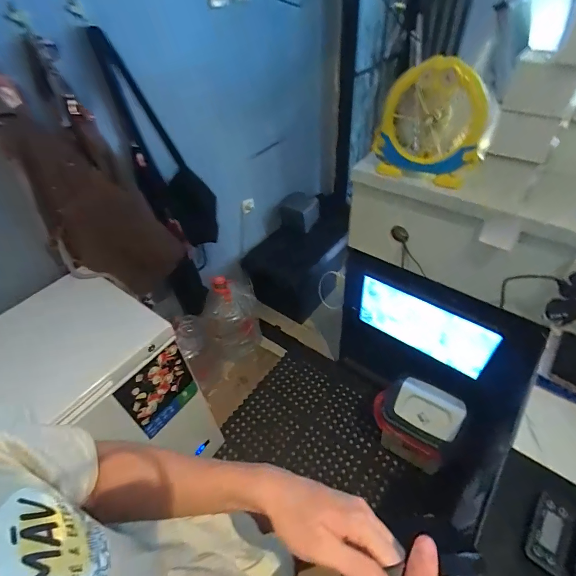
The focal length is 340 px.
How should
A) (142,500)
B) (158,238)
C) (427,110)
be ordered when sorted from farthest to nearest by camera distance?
(158,238) → (427,110) → (142,500)

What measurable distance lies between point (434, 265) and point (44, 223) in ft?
3.79

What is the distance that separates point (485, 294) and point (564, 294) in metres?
0.19

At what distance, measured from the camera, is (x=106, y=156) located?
0.97 metres

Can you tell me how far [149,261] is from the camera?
3.996 feet

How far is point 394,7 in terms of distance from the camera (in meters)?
1.76

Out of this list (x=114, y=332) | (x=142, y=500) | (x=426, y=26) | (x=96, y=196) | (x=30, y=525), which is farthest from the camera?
(x=426, y=26)

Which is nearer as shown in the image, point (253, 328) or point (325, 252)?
point (253, 328)

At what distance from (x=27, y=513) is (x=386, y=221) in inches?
40.63

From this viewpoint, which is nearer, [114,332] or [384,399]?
[114,332]

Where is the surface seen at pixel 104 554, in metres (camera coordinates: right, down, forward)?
(-0.132, 0.192, 0.247)

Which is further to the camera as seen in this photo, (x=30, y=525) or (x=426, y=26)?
(x=426, y=26)

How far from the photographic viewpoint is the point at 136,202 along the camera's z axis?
3.503 feet

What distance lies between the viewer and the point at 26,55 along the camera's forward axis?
78.4cm

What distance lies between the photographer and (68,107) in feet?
3.08

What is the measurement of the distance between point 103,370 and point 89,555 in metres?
0.69

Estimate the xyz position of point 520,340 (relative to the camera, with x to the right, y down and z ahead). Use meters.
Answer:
(0.702, 0.158, 1.037)

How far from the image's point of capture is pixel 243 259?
1988mm

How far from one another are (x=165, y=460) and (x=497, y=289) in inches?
35.23

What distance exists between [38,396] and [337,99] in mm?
2051

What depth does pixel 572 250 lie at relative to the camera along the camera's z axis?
0.75m

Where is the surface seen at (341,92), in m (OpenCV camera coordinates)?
(0.305, -1.118, 1.968)

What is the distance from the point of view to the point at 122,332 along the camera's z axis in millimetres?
907
